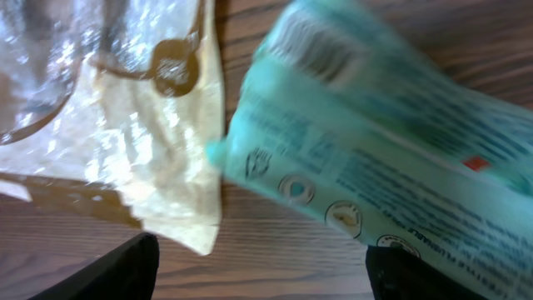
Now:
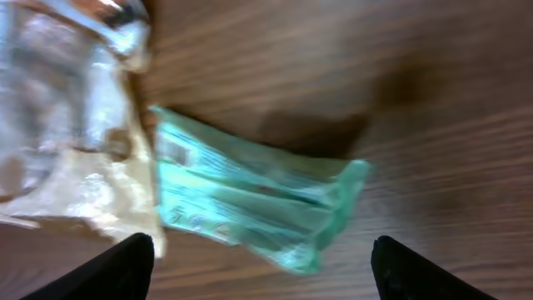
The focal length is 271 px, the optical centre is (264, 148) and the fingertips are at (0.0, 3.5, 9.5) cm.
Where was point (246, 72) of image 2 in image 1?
out of view
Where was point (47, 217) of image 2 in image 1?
[49, 179]
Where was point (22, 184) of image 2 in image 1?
[12, 124]
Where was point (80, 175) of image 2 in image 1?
[107, 114]
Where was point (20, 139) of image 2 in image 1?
[17, 45]
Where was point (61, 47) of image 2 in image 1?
out of view
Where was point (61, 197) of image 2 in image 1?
[74, 147]
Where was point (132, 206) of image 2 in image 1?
[185, 172]
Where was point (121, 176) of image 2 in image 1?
[174, 121]
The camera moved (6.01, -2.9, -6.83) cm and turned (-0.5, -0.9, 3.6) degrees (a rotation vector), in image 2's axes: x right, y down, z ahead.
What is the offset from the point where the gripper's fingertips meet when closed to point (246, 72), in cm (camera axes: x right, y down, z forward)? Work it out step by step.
In image 1: out of view, so can't triangulate
Estimated depth ≈ 14.8 cm
Right of the camera = (x − centre x) × depth ÷ focal length = (246 − 264) × 14.8 ÷ 271 = -1.0 cm
Down from the camera = (y − centre y) × depth ÷ focal length = (72 − 148) × 14.8 ÷ 271 = -4.2 cm
From the fingertips = (right, down, depth) − fingertips = (-1.0, -4.2, 14.8) − (0.0, 3.5, 9.5) = (-1.0, -7.7, 5.3) cm
Would the fingertips close on that exact spot? no
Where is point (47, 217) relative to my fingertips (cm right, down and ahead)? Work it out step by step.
In image 1: (49, 179)
Lens distortion: small
Corrected for the turn = (49, 179) rotated by (0.5, 0.9, -3.6) degrees = (58, 189)
Shift in y = 189 − 217 = -28 px
Pixels from centre = 189 − 148 = 41 px
Depth = (focal length × move down − pixels from centre × move ahead) ÷ shift = (271 × (-2.9) − 41 × (-6.83)) ÷ (-28) = (-785.9 − (-280.03)) ÷ (-28) = -505.87 ÷ (-28) = 18.1 cm
Right of the camera = (x − centre x) × depth ÷ focal length = (47 − 264) × 18.1 ÷ 271 = -14.5 cm
Down from the camera = (y − centre y) × depth ÷ focal length = (217 − 148) × 18.1 ÷ 271 = 4.6 cm
From the fingertips = (right, down, depth) − fingertips = (-14.5, 4.6, 18.1) − (0.0, 3.5, 9.5) = (-14.5, 1.1, 8.6) cm
Would the fingertips close on that exact spot? no
